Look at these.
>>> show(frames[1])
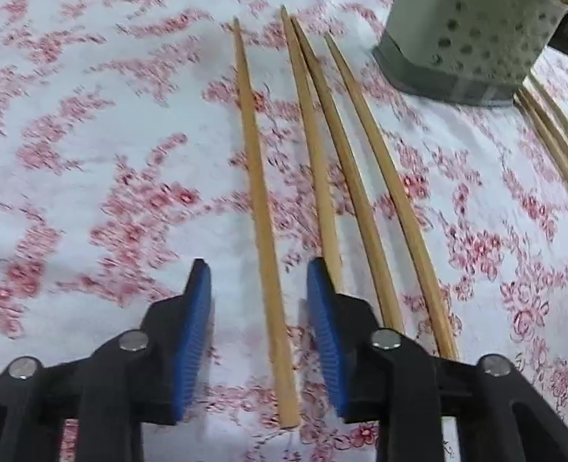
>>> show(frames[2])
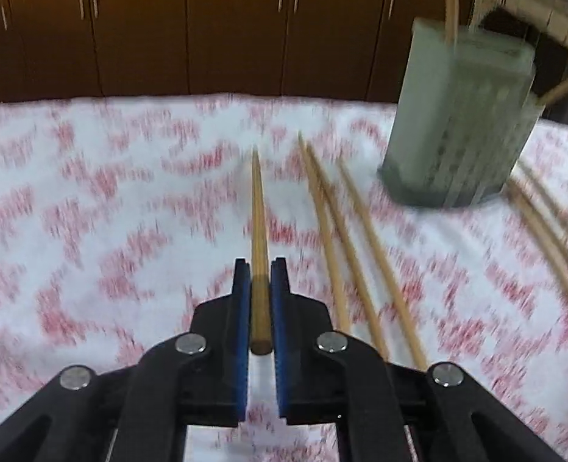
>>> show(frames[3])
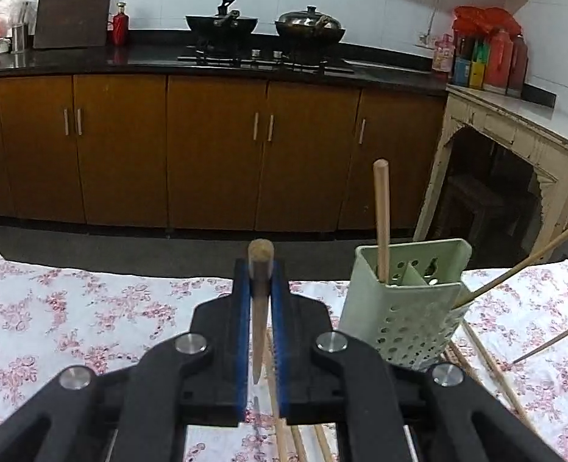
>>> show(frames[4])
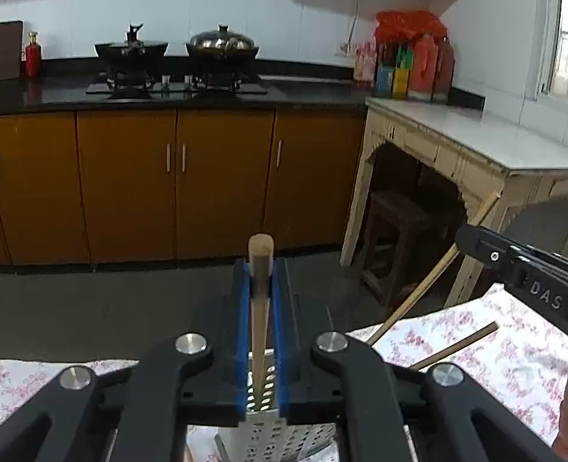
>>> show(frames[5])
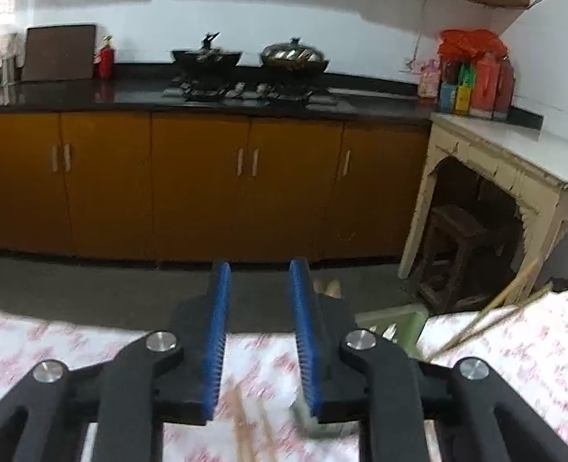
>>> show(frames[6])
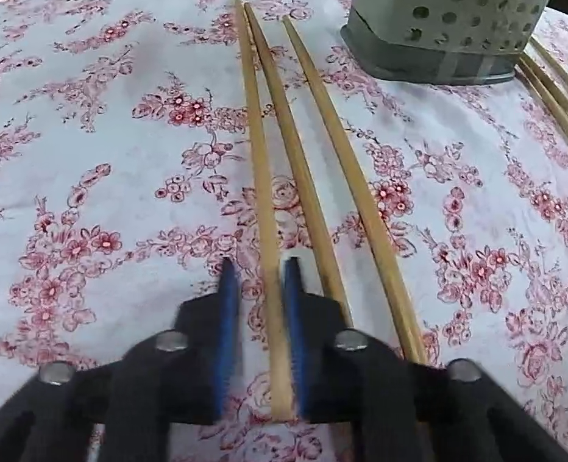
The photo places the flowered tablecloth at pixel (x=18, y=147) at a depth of six inches.
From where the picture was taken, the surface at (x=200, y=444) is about four inches away.
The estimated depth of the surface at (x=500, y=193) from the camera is six inches.
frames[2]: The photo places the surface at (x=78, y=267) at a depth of nine inches.
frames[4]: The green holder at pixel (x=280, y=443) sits thirteen inches from the camera.
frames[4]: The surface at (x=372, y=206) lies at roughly fifty-nine inches from the camera.
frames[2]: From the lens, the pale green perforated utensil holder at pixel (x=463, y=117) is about ten inches away.
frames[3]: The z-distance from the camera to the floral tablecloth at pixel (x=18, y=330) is thirteen inches.
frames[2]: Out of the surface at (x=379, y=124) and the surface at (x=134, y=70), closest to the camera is the surface at (x=379, y=124).
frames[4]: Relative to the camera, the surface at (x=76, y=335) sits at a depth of forty-six inches.
